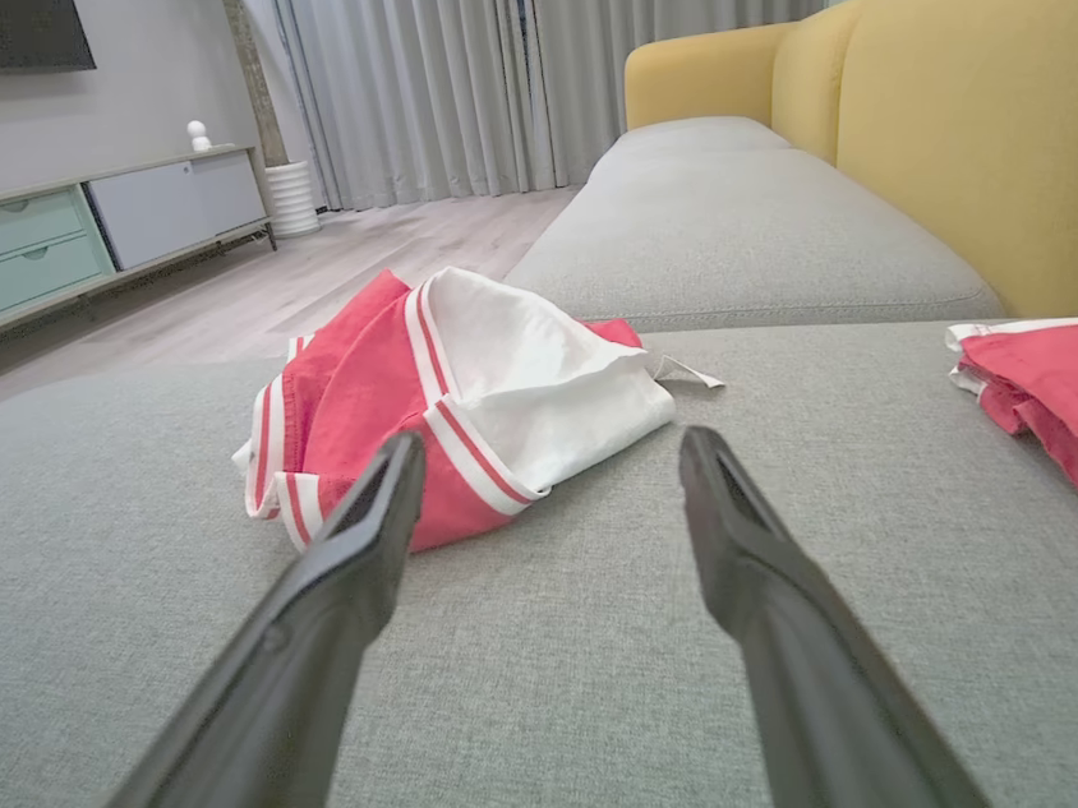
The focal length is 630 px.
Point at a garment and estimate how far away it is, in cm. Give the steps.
Location: (455, 359)
Opposite edges: (255, 516), (570, 319)
Size in the image = √((570 − 255)² + (516 − 319)²) = 372 px
Real size ≈ 17.5 cm
Depth = focal length × real size ÷ size in the image = 630 × 17.5 ÷ 372 = 29.6 cm
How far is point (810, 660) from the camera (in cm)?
6.7
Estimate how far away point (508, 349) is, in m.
0.316
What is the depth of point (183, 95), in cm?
297.4
